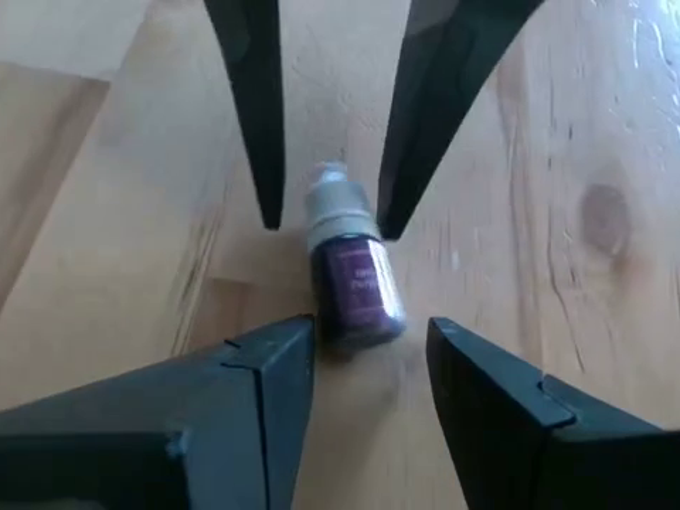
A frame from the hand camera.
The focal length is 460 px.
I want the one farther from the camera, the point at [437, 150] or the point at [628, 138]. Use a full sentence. Comparing the point at [437, 150] with the point at [628, 138], the object at greater depth is the point at [628, 138].
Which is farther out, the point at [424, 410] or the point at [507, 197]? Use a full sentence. Of the point at [424, 410] and the point at [507, 197], the one farther from the camera is the point at [507, 197].
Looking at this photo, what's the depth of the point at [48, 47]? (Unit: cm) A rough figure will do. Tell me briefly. The point at [48, 47] is at a depth of 14 cm.
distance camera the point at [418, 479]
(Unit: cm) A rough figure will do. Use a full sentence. The distance from the camera to the point at [418, 479] is 10 cm.
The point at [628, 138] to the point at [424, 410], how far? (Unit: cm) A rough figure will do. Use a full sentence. As the crow flies, the point at [628, 138] to the point at [424, 410] is 12 cm.
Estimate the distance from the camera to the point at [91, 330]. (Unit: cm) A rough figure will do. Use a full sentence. From the look of it, the point at [91, 330] is 11 cm from the camera.
